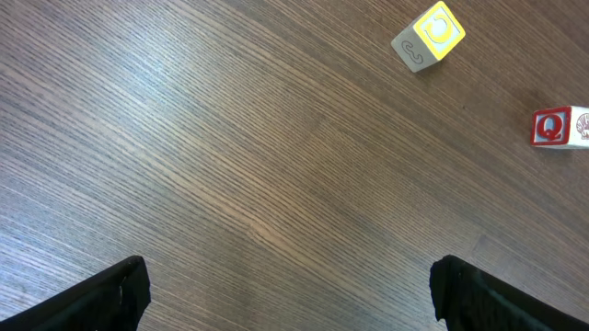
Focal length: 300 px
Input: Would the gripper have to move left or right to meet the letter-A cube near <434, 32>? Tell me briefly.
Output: Right for the letter-A cube near <434, 32>.
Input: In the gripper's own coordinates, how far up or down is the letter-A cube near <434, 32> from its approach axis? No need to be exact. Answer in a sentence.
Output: The gripper should go 0.07 meters up.
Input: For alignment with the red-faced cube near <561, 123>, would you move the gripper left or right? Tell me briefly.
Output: Right.
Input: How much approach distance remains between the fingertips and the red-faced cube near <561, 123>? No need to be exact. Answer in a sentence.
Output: The red-faced cube near <561, 123> is 0.15 meters ahead.
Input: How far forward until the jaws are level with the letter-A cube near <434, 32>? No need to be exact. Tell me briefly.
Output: Something like 0.15 meters.
